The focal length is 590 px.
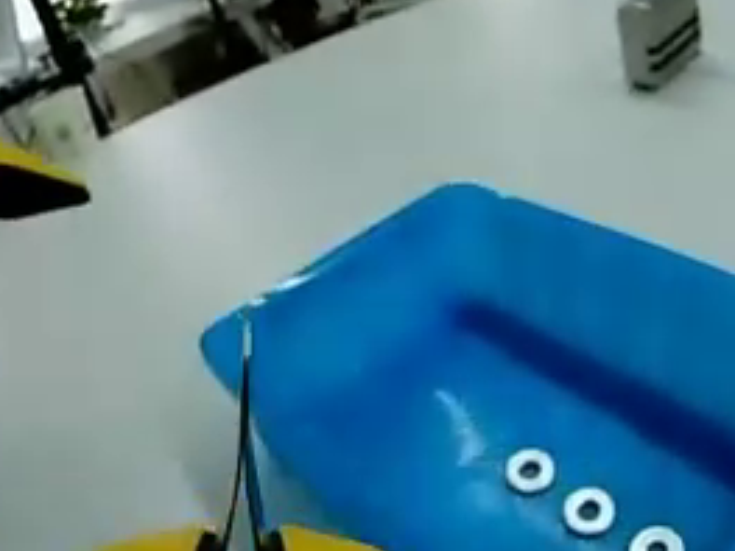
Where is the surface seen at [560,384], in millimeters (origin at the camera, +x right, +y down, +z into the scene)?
(69, 38, 198)

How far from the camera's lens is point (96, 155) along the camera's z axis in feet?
1.964

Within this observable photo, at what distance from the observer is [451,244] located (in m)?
0.229

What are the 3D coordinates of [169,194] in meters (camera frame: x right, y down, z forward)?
(-0.154, -0.063, 0.442)

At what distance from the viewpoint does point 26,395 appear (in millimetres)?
259

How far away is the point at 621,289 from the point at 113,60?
1.903m

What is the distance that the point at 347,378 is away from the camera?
8.46 inches

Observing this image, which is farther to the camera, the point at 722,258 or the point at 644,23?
the point at 644,23

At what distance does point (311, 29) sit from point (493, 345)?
2.468 meters

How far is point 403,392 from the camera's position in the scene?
0.699 ft

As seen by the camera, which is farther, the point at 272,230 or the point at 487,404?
the point at 272,230

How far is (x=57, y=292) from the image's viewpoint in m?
0.347

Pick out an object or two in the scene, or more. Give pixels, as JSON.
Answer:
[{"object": "thin metal tweezers", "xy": [244, 440]}]

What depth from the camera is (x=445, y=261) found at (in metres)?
0.231

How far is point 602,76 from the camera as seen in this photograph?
438 millimetres

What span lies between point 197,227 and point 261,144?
13.6 cm

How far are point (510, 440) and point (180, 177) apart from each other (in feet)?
1.210

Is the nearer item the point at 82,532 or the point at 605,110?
the point at 82,532
